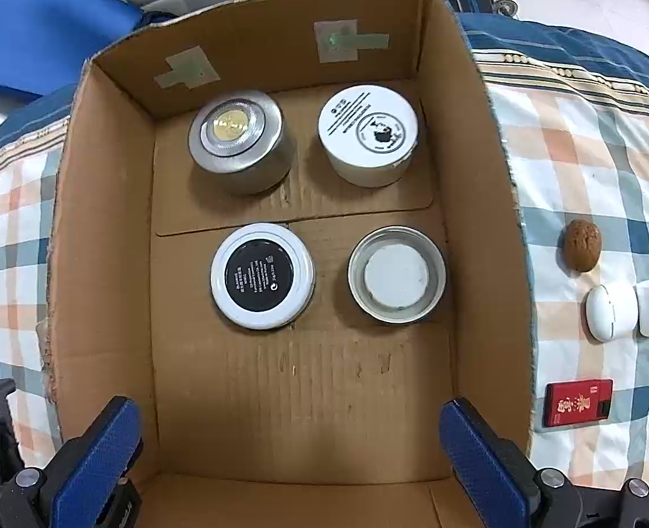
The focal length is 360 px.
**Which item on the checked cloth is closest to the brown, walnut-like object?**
A rounded white object is next to the brown, walnut-like object.

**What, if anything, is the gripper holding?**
The gripper isn't holding anything; its jaws are open and empty.

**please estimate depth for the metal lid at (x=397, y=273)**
about 23.5 cm

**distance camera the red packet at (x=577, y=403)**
about 21.9 cm

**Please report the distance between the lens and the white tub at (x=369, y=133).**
about 23.1 cm

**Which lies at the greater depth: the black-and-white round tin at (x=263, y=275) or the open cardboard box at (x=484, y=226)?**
the black-and-white round tin

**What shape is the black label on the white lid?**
The black label is round.

